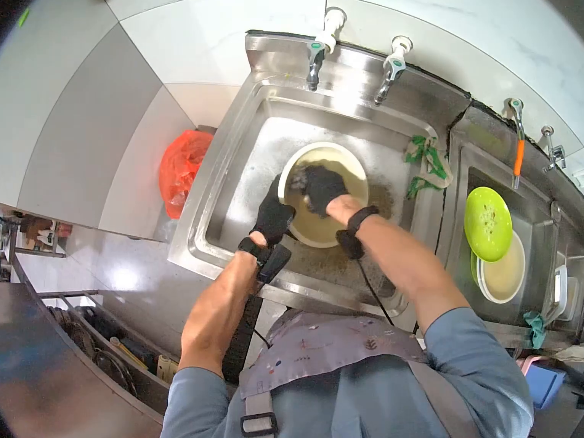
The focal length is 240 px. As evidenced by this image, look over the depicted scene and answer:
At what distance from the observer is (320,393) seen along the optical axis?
0.646ft

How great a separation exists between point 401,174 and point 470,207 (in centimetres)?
23.1

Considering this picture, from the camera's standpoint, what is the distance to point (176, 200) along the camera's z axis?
2.926 ft

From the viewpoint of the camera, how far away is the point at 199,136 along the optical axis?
1005 mm

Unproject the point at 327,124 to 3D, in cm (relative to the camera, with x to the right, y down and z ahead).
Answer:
(10.1, -28.2, 65.2)

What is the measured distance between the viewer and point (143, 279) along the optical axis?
4.983ft

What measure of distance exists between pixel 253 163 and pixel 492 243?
752mm

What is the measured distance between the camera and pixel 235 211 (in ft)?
2.060

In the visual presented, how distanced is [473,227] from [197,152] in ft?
3.375

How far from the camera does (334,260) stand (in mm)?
591

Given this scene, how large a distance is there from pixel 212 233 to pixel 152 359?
1.300m

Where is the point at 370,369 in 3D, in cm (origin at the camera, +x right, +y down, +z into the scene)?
(8.4, 16.4, 20.7)

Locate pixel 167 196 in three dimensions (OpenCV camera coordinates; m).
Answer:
(-0.541, -0.102, 0.914)

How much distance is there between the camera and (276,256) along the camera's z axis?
0.411 meters

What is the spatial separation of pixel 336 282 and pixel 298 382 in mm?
382

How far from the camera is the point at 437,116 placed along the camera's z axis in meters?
0.532

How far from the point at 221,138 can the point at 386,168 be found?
0.458m

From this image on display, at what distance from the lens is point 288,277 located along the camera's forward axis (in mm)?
495
